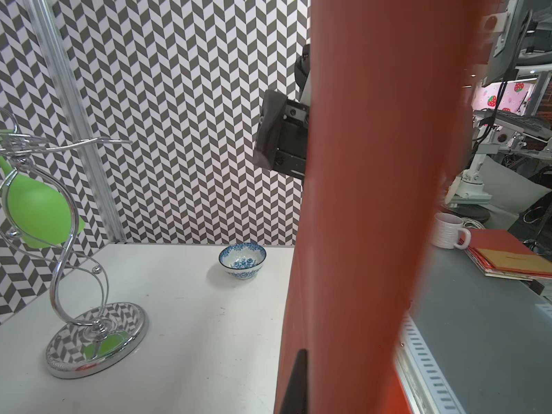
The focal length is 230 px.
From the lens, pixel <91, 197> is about 726 mm away.
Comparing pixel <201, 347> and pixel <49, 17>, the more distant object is pixel <49, 17>.
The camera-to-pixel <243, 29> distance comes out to 604 mm.
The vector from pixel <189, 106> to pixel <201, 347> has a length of 558 mm.
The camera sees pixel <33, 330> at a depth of 475 mm.
